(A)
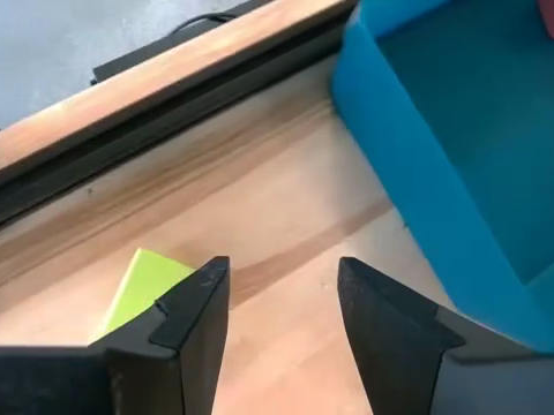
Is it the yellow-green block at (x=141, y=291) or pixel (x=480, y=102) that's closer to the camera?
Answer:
The yellow-green block at (x=141, y=291).
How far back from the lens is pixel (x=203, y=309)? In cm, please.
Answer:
7 cm.
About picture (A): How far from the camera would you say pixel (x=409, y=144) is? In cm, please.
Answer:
17 cm.
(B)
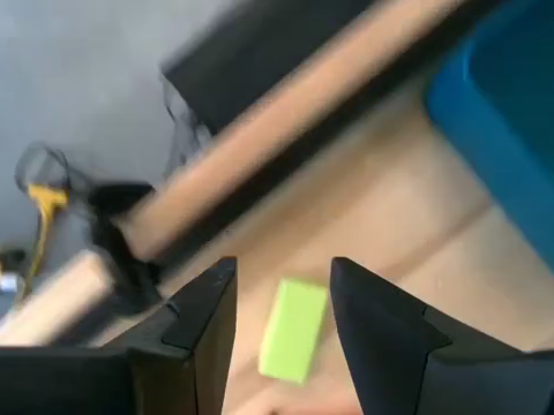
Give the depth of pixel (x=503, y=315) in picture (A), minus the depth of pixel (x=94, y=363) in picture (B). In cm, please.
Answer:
14 cm.
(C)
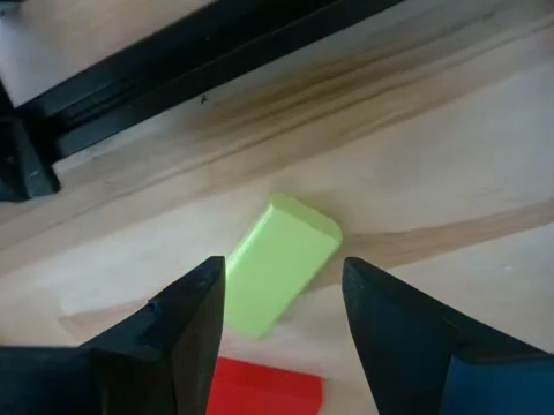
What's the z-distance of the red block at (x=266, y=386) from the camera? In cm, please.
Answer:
18 cm.
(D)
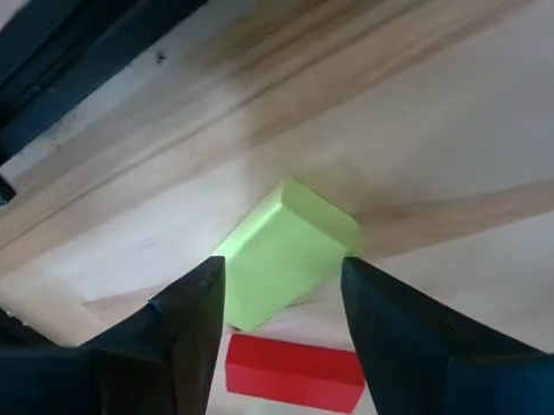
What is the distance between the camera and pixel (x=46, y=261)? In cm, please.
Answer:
16 cm.
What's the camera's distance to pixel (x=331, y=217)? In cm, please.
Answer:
11 cm.
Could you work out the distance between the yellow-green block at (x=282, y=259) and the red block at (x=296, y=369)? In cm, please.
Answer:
7 cm.
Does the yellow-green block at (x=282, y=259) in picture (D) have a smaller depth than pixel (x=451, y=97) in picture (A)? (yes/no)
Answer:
Yes.
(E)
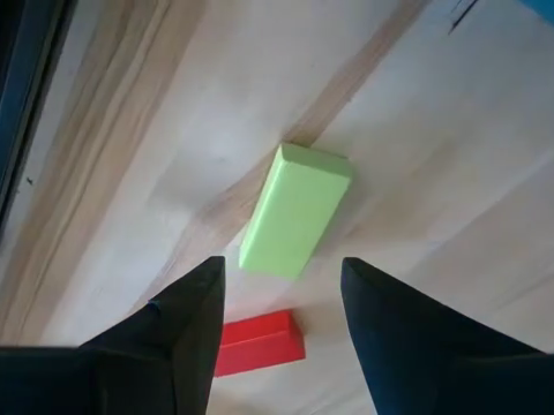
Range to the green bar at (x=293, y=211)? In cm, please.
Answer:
15 cm.
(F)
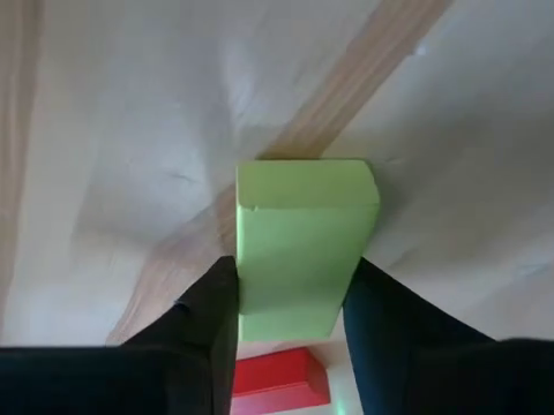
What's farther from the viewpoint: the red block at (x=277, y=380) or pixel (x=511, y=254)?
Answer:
The red block at (x=277, y=380).
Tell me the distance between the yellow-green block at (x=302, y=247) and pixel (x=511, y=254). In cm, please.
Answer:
7 cm.
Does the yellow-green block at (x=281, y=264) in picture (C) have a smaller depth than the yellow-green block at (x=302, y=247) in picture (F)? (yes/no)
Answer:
No.
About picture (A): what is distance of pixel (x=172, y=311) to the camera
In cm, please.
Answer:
7 cm.
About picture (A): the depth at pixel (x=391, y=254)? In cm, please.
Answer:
22 cm.
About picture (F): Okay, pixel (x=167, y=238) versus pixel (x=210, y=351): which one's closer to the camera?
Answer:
Pixel (x=210, y=351).
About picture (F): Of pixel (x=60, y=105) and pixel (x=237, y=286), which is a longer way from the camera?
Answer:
Pixel (x=237, y=286).
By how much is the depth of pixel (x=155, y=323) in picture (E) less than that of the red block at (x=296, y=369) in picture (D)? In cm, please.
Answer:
10 cm.
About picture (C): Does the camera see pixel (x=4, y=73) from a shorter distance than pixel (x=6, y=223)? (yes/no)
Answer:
Yes.
